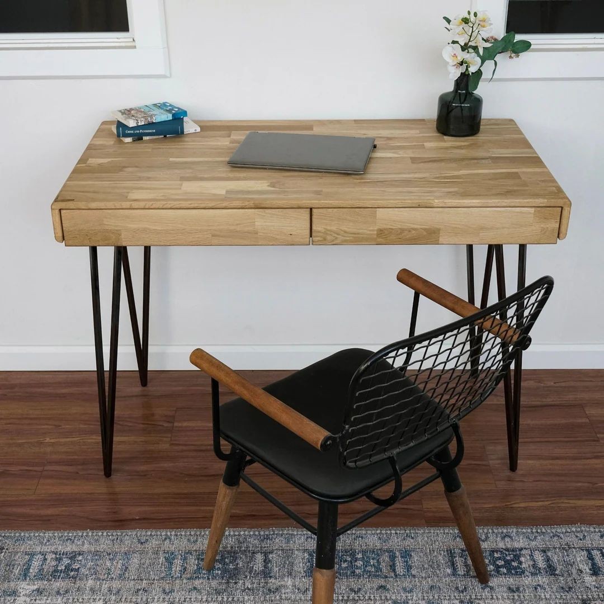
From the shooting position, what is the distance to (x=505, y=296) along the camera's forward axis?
6.86 ft

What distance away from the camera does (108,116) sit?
2.15 m

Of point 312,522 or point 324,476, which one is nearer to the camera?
point 324,476

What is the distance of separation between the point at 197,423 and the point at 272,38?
1131mm

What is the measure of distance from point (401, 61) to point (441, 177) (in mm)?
472

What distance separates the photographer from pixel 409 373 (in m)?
2.31

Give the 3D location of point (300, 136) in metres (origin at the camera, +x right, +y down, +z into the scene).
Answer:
(-0.01, -0.43, 2.00)

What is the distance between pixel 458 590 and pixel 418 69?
53.3 inches

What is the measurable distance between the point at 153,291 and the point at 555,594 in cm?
142

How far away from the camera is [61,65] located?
2064 millimetres

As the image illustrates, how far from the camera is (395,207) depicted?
1694 mm

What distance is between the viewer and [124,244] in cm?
174

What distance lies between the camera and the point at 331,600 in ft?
4.96

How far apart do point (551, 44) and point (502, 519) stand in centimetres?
129

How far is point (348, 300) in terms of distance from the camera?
2.42m

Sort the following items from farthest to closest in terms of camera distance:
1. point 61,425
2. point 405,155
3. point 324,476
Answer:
point 61,425, point 405,155, point 324,476

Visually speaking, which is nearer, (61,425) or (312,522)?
(312,522)

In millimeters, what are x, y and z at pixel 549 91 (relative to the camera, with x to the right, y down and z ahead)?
(691, -588, 2127)

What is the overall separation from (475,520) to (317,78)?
1.26 m

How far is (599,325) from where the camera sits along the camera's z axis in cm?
249

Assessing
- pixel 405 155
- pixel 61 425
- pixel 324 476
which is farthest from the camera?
pixel 61 425

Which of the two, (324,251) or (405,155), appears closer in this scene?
(405,155)

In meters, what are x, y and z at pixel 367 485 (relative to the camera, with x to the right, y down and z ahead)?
(0.12, 0.34, 1.40)
